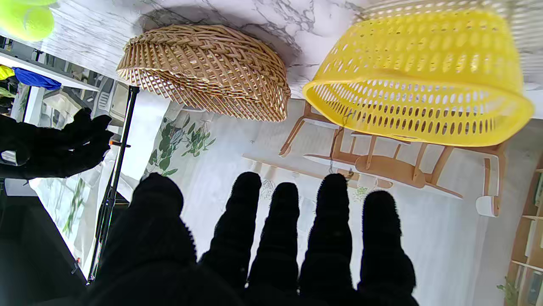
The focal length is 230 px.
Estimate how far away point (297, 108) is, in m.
0.80
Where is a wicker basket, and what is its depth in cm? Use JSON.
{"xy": [202, 65], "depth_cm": 25.8}
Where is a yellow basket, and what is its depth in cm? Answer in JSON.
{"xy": [417, 81], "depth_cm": 13.9}
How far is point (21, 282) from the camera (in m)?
2.88
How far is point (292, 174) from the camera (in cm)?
74.3
